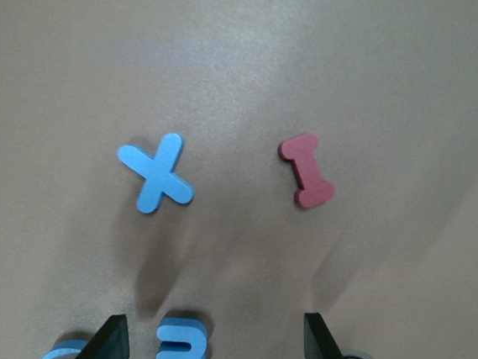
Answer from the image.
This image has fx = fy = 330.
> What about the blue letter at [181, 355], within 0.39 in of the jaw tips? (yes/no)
no
